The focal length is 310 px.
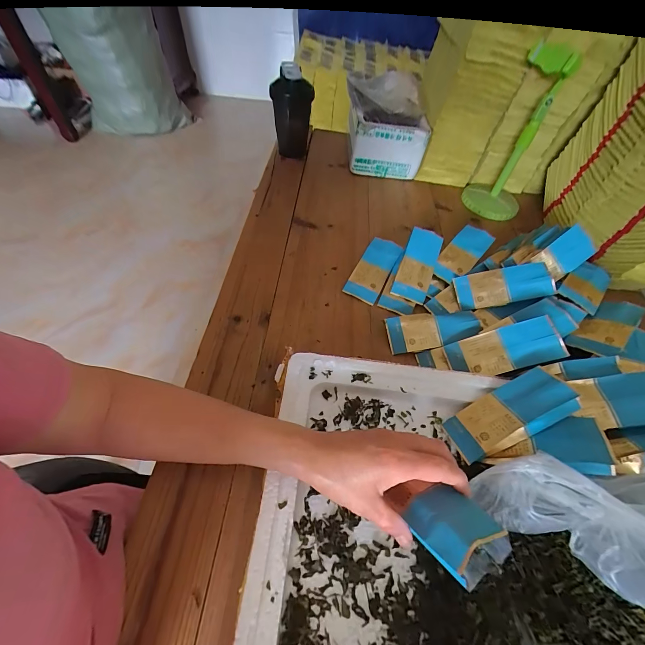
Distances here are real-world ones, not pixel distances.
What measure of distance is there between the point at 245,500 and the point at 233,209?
1272mm

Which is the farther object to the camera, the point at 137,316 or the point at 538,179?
the point at 137,316

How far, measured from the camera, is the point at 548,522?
0.249m

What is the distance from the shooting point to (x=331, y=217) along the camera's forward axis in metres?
0.621

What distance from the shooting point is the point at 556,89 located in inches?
21.99

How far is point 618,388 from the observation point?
0.338 metres

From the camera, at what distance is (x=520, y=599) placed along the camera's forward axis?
262mm

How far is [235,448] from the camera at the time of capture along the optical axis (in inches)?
11.22

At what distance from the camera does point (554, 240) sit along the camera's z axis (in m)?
0.485

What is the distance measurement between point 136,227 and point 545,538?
1.815m

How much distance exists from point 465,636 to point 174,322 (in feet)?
3.827

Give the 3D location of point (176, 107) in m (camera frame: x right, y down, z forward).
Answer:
(-0.722, -1.063, 1.552)

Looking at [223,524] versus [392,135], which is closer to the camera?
[223,524]

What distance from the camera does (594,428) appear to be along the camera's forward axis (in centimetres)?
31.1

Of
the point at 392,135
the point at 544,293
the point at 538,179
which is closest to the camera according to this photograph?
the point at 544,293

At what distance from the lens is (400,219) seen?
678 mm

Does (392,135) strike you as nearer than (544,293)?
No

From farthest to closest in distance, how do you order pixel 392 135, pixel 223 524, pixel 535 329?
pixel 392 135
pixel 535 329
pixel 223 524

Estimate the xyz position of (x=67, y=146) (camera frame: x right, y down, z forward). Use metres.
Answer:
(-1.339, -0.921, 1.645)

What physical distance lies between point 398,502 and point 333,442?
7.5 centimetres

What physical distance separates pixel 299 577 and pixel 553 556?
0.707 feet

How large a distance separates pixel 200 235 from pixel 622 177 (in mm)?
1520

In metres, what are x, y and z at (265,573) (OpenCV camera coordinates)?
(-0.046, 0.202, 0.253)
